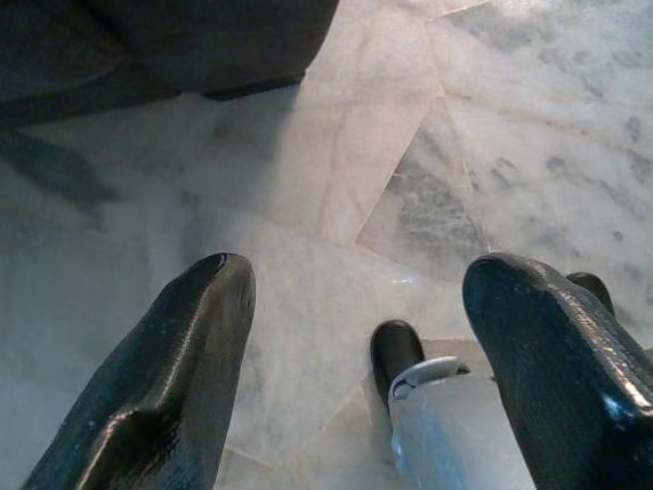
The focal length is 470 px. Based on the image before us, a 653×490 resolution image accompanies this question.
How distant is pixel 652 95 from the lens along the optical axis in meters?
0.634

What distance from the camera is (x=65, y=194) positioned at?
0.661m

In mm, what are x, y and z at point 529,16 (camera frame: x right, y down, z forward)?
(286, -323, 644)

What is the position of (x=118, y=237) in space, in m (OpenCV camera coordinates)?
(-0.295, -0.011, 0.657)

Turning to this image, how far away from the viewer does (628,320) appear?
0.635 meters

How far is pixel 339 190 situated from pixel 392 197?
7.4 centimetres

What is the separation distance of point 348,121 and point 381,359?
1.079ft

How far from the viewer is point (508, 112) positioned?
2.111ft

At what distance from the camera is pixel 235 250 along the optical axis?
0.651m

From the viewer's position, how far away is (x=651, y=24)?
636 millimetres

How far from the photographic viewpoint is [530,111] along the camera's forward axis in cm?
64.2

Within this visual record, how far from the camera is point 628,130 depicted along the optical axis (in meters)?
0.635

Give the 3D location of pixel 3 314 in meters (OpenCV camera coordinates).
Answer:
(-0.461, 0.099, 0.663)

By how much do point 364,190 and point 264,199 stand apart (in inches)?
5.56

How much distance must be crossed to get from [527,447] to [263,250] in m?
0.585

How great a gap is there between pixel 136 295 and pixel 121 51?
362 millimetres

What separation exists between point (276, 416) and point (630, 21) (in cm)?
73.8

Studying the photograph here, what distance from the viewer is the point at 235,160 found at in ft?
2.145
